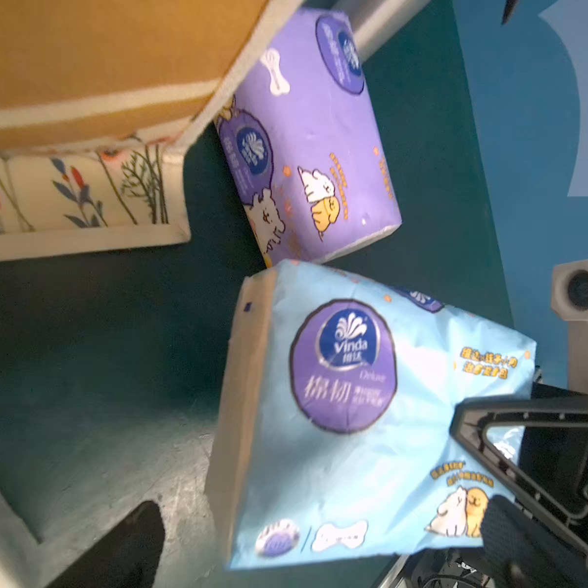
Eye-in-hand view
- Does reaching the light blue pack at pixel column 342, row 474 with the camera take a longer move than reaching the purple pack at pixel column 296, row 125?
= no
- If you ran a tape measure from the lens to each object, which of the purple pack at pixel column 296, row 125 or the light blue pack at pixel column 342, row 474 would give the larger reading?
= the purple pack
